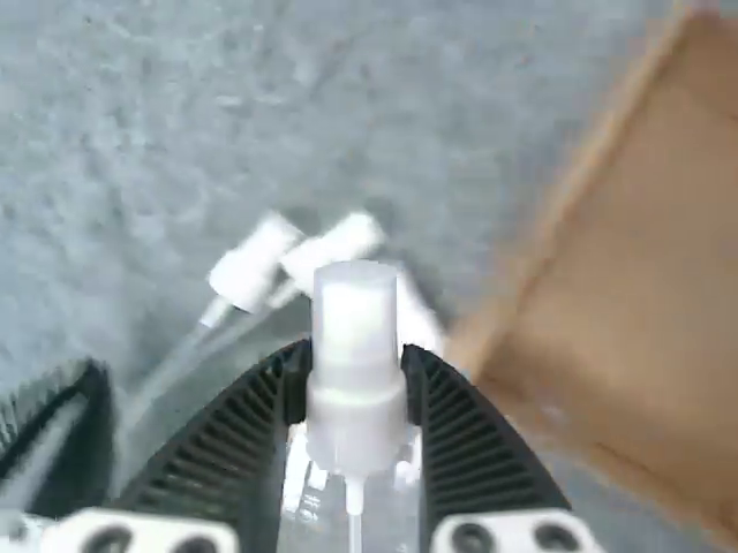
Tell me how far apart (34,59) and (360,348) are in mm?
220

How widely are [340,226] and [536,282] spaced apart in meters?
0.090

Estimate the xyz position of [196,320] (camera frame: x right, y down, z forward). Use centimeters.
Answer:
(-8.3, 2.0, 23.7)

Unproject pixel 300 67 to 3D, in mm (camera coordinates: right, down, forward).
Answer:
(-35, -92, 228)

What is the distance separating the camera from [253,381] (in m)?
0.112

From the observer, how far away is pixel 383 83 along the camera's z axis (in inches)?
8.90

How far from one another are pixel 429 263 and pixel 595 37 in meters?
0.118

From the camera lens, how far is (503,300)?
0.231 meters

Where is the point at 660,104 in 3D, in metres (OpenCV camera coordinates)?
(0.117, -0.072, 0.218)

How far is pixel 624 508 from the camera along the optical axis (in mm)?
235

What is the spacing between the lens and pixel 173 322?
23.7cm

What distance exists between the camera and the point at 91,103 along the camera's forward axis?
0.232 metres

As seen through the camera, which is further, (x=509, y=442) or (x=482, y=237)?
(x=482, y=237)

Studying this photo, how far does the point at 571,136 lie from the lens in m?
0.223

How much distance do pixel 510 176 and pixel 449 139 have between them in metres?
0.031

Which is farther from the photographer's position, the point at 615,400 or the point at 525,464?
the point at 615,400

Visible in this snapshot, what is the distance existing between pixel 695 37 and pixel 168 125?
22.6cm

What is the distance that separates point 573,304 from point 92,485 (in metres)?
0.204

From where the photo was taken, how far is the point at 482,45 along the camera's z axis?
0.223 metres

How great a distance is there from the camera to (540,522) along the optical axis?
7.7 cm
